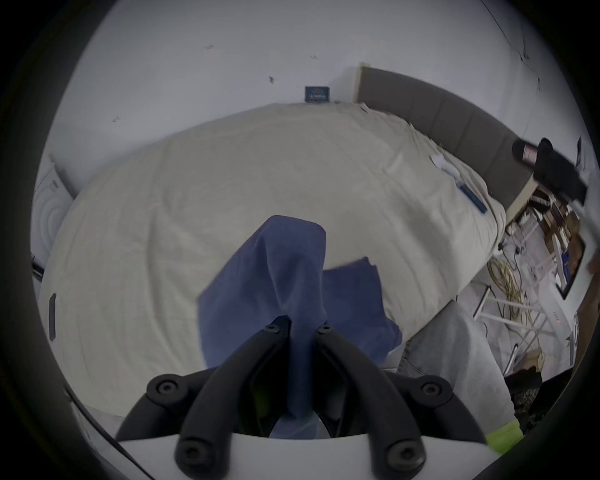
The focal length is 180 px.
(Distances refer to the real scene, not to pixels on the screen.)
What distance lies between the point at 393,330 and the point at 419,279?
10.8 cm

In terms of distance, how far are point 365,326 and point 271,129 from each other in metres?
0.688

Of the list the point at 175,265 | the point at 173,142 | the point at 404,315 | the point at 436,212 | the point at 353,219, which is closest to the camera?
the point at 404,315

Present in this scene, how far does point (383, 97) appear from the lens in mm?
731

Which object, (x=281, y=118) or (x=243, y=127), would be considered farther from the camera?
(x=281, y=118)

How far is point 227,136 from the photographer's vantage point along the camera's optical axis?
0.565 meters

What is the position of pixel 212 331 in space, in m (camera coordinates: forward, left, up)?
(0.202, 0.120, -0.124)

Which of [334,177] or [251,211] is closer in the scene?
[251,211]

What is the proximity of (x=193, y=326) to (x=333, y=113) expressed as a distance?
3.190ft

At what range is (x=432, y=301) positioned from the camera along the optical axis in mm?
244

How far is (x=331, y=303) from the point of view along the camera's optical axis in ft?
0.773

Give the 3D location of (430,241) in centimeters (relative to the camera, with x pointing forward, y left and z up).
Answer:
(31.1, -27.6, -0.1)

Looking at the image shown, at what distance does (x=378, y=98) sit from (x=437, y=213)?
888 millimetres

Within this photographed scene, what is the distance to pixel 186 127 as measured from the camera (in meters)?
0.785

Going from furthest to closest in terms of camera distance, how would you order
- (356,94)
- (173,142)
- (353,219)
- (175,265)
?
1. (356,94)
2. (173,142)
3. (353,219)
4. (175,265)

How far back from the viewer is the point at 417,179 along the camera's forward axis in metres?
0.430

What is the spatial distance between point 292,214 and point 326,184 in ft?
0.396

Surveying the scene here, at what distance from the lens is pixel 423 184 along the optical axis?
42.1 cm

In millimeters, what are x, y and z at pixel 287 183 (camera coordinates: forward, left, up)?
(388, 29, 130)

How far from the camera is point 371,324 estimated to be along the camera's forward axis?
21.8 cm

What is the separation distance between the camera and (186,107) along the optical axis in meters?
0.695

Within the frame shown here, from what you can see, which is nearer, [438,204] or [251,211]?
[251,211]

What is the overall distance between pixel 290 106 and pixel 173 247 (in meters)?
0.959
